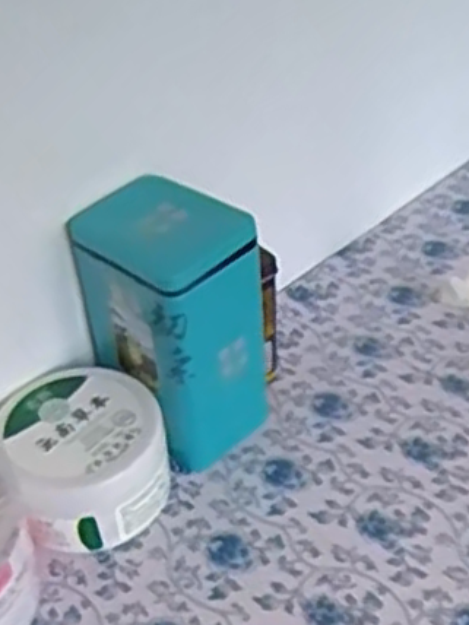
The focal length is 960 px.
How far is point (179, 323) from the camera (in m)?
0.500
